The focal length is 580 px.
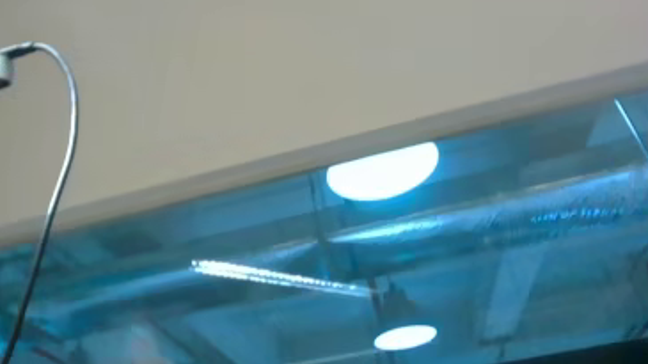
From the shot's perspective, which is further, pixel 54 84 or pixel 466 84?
pixel 54 84

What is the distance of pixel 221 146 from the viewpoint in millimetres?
1305

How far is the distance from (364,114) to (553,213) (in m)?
0.47

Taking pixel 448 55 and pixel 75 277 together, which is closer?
pixel 448 55

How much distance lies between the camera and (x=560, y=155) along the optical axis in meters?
1.35

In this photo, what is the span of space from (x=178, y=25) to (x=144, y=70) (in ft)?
0.49

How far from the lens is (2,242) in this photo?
1.35 meters

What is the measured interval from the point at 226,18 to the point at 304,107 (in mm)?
361

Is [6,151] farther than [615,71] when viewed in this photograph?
Yes

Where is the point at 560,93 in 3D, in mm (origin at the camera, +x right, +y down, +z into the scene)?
(454, -171, 1216)

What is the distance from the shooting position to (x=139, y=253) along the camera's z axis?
58.46 inches

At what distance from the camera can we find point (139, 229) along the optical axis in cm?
139.5

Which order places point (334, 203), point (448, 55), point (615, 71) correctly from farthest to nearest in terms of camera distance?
point (334, 203) → point (448, 55) → point (615, 71)

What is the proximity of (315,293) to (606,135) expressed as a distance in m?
0.71

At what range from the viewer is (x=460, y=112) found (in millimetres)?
1235

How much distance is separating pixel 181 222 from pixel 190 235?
0.07 metres

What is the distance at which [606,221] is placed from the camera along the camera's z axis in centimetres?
131.3

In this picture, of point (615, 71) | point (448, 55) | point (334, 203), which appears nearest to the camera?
point (615, 71)

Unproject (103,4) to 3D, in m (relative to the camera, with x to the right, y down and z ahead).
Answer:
(-0.627, -0.506, 1.598)

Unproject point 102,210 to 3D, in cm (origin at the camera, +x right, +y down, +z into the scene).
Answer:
(-52.9, 6.7, 131.4)

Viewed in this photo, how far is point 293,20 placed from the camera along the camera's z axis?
141.7 centimetres

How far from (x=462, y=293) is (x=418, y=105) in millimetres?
421

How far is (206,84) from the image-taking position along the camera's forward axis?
4.556ft
